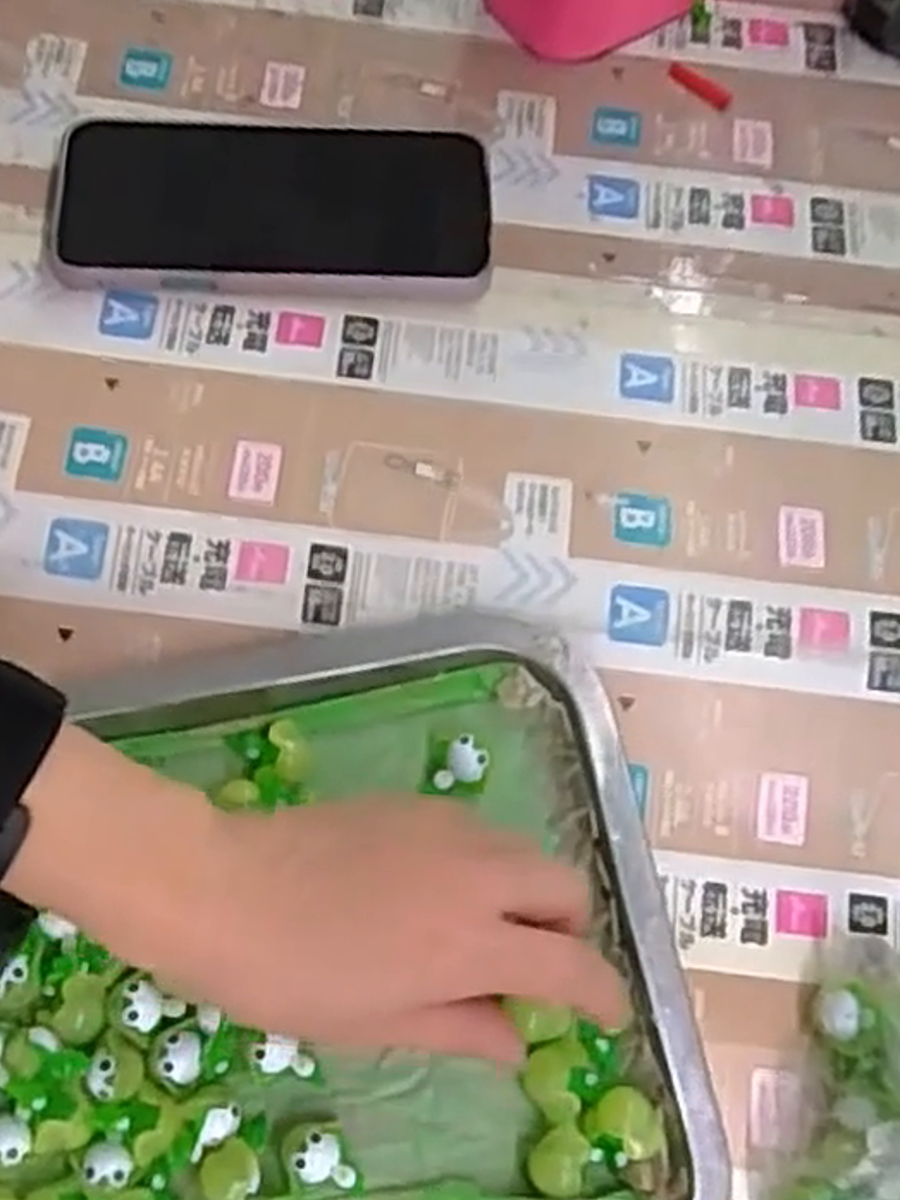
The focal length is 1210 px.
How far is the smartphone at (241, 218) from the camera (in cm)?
45.5
